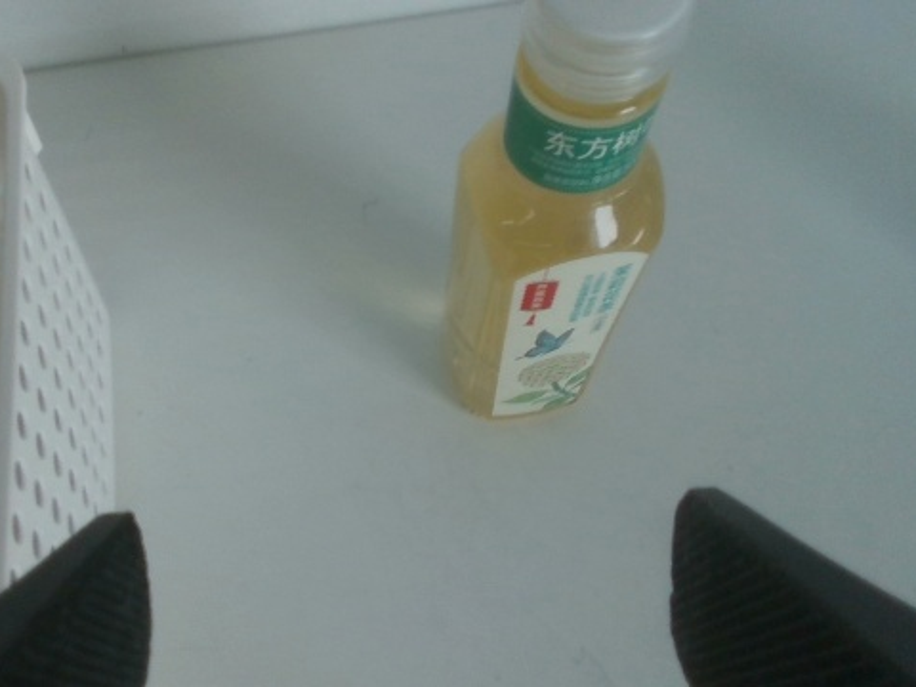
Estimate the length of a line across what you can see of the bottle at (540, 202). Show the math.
Physical size ≈ 6.1 cm
Edges: (456, 191), (662, 218)
Size in pixels = sqrt((662 - 456)^2 + (218 - 191)^2) = 208 px
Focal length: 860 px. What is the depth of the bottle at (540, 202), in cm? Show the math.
Depth = focal length * physical size / size in pixels = 860 * 6.1 / 208 = 25.2 cm
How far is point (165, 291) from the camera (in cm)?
39.7
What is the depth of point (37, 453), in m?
0.227
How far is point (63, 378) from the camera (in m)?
0.268
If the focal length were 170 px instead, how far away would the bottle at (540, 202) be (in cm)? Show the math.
Depth = focal length * physical size / size in pixels = 170 * 6.1 / 208 = 5.0 cm
